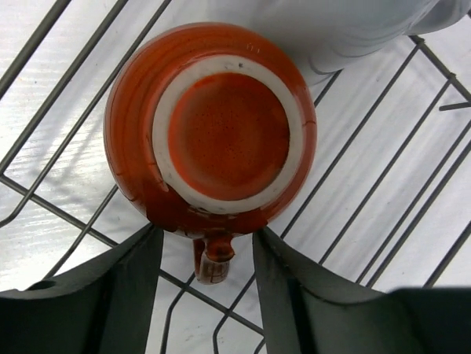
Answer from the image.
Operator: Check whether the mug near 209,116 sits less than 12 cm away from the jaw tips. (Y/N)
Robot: Y
